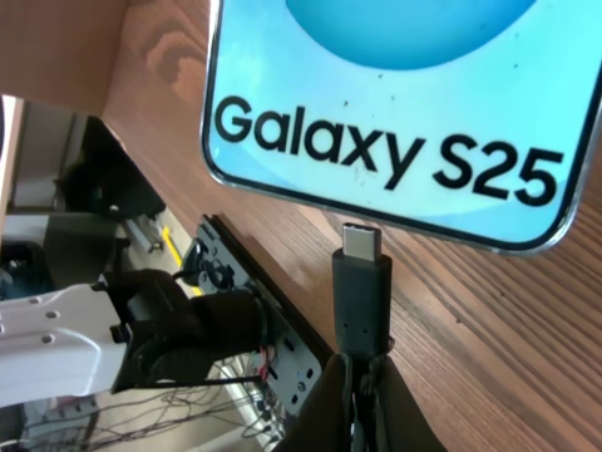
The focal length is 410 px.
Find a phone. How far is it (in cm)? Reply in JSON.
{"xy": [404, 112], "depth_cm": 6.7}
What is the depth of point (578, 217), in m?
0.252
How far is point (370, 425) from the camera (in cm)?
8.7
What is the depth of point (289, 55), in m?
0.073
